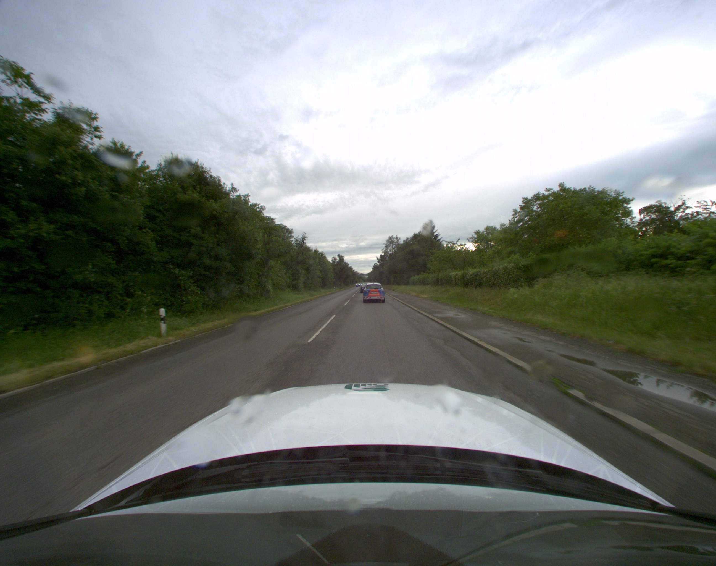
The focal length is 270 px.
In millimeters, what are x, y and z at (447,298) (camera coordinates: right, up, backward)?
(6480, -1281, -20575)

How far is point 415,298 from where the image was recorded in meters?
22.8

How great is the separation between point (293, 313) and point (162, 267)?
7345mm

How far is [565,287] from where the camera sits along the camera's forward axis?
11857 mm

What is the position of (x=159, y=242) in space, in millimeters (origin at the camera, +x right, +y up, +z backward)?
(-10946, 2065, -14423)

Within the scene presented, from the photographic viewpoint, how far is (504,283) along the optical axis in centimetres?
1733

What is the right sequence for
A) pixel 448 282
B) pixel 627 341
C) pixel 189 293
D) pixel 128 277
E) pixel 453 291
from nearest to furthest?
pixel 627 341
pixel 128 277
pixel 189 293
pixel 453 291
pixel 448 282

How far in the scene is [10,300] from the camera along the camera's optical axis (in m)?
7.92

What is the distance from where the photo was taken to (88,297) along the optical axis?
996 cm

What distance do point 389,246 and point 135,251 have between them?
6780 cm

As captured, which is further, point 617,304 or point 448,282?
point 448,282

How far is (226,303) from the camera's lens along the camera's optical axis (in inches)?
761

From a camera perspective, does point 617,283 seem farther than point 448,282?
No

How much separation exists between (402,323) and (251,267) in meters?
14.1

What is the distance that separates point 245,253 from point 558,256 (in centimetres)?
2025

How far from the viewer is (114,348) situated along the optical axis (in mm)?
7499

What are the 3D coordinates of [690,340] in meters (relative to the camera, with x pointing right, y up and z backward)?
(6.86, -1.22, -5.62)

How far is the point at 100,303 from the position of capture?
1052cm

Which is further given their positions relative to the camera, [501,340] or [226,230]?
[226,230]

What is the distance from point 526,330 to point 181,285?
1555 centimetres

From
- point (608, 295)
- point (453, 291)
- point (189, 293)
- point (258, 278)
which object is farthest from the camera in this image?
point (258, 278)

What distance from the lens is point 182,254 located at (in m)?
14.5

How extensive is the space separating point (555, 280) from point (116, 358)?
16.4 metres
